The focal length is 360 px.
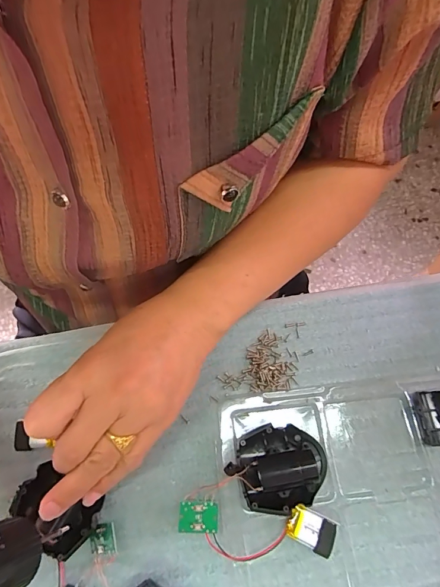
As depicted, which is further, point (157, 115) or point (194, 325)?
point (194, 325)

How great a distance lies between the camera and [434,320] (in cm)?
30.7

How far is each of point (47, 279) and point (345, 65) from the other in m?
0.219

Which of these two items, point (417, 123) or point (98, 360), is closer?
point (98, 360)

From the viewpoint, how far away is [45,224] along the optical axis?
0.211 metres

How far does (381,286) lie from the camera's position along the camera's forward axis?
31.1cm

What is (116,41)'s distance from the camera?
14.6cm

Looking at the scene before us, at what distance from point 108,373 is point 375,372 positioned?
202mm

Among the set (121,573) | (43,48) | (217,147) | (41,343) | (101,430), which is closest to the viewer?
(43,48)

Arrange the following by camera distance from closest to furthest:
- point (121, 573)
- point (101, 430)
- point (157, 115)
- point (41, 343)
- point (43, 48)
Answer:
point (43, 48)
point (157, 115)
point (101, 430)
point (121, 573)
point (41, 343)

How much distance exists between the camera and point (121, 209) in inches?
8.03

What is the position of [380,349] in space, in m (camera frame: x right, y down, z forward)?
(0.131, 0.045, 0.294)

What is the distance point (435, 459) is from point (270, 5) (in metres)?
0.291

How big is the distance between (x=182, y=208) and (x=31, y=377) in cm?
19.2

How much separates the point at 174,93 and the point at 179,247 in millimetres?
90

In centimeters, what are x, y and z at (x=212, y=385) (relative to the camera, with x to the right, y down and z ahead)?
(-0.6, 7.2, 28.3)

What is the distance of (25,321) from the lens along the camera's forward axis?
0.462 m

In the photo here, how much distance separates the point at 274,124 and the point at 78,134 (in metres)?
0.098

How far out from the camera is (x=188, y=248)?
236 mm

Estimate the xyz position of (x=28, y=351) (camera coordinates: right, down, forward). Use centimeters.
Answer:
(-15.6, 4.7, 29.6)

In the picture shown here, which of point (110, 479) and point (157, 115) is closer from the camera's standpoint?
point (157, 115)

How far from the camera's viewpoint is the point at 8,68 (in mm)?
149

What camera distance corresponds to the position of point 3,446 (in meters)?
0.268
